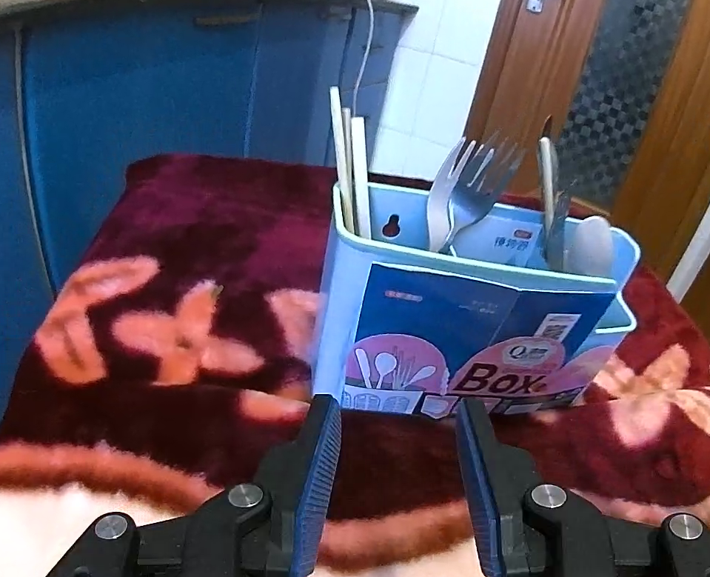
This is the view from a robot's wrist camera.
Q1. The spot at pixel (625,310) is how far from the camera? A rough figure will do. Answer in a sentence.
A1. The camera is 26 cm from the spot at pixel (625,310).

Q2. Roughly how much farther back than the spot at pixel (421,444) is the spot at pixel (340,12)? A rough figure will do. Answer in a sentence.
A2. That's about 70 cm.

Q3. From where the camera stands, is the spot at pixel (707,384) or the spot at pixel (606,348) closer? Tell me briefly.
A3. Looks like the spot at pixel (606,348).

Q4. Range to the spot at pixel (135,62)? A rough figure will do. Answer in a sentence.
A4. The camera is 52 cm from the spot at pixel (135,62).

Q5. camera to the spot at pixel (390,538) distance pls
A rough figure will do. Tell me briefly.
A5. Somewhere near 19 cm.

